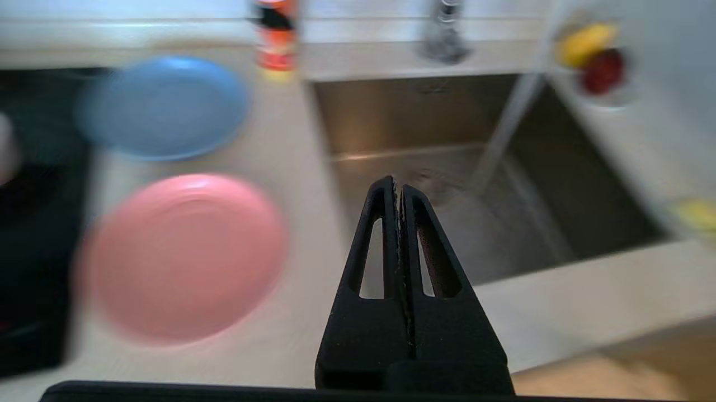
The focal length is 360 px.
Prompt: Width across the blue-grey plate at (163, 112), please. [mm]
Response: approximately 234 mm

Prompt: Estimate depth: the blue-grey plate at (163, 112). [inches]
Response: approximately 21.0 in

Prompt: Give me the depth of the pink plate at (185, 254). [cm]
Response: approximately 41.7 cm

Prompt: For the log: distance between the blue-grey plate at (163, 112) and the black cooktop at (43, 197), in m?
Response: approximately 0.187 m

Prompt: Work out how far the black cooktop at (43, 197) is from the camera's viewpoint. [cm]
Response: approximately 43.0 cm

